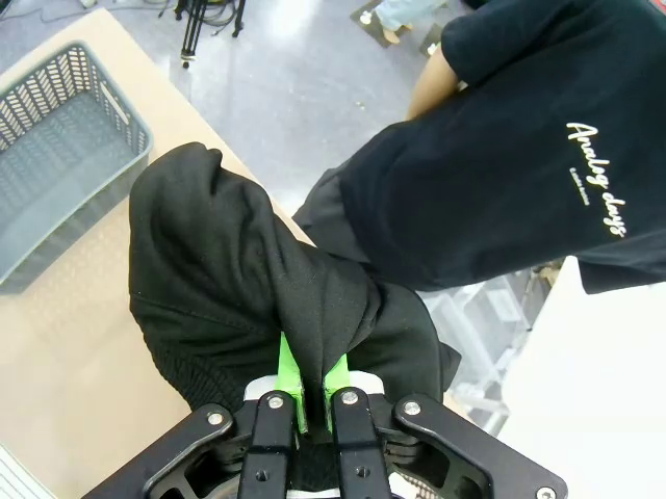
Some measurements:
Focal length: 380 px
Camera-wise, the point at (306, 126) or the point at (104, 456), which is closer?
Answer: The point at (104, 456).
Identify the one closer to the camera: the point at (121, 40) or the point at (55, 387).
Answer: The point at (55, 387).
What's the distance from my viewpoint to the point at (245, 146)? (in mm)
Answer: 1503 millimetres.
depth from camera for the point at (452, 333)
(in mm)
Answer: 1735 millimetres.
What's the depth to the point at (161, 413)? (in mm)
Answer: 478 millimetres.
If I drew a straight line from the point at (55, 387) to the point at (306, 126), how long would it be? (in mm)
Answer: 1467 millimetres.
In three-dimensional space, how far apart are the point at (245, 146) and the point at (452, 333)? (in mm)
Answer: 1270 millimetres.
